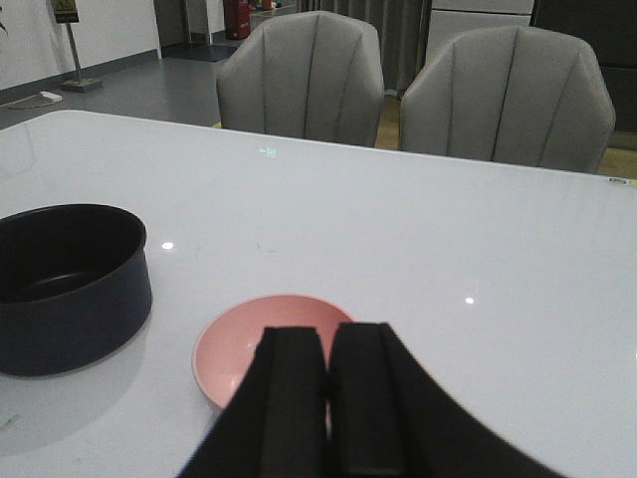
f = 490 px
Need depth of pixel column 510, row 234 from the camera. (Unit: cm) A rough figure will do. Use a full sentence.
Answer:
From the lens, pixel column 510, row 234 is about 65cm away.
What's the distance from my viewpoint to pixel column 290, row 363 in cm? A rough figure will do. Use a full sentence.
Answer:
The camera is separated from pixel column 290, row 363 by 9cm.
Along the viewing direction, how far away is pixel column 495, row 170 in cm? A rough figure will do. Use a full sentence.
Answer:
Relative to the camera, pixel column 495, row 170 sits at a depth of 83cm.
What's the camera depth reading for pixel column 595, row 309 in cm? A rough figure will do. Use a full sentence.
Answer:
Pixel column 595, row 309 sits 51cm from the camera.
